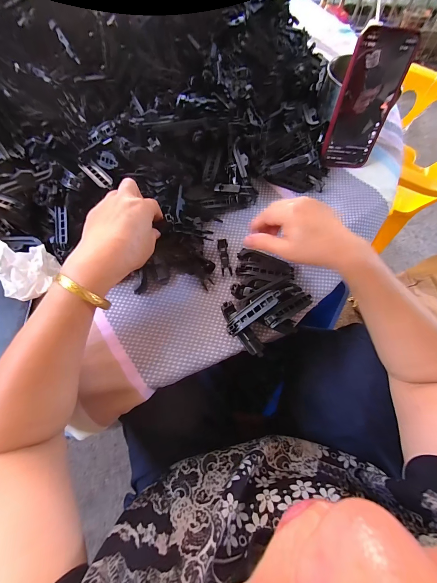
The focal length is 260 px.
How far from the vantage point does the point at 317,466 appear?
357 mm

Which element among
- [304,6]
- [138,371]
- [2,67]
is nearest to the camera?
[138,371]

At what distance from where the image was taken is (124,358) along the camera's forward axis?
0.300 metres

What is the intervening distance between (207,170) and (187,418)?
0.378 metres

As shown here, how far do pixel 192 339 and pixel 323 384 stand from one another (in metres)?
0.236

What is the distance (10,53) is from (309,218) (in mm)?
444

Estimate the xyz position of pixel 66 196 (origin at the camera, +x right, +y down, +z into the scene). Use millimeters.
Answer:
(-192, -119, 322)

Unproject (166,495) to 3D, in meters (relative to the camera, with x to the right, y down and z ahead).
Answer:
(-0.055, 0.214, 0.268)

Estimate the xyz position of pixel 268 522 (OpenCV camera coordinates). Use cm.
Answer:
(4.8, 22.3, 24.7)

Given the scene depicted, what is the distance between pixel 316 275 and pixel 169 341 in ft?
0.701

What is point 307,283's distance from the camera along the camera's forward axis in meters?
0.346

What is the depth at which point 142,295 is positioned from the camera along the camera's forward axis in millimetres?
330

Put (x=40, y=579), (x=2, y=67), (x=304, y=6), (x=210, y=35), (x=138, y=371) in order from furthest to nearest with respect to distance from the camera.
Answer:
(x=304, y=6) > (x=210, y=35) > (x=2, y=67) > (x=138, y=371) > (x=40, y=579)

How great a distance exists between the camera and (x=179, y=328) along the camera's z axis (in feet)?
1.038

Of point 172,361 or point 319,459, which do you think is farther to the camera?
point 319,459

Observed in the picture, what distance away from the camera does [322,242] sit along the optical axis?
0.891 feet

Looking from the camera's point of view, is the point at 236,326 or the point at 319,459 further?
the point at 319,459

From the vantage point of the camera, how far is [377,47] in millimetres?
313

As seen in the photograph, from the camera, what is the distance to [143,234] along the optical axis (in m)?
0.260

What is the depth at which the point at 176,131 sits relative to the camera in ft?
1.139

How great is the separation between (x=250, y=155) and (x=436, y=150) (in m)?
1.462

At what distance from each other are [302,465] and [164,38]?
63.3 cm
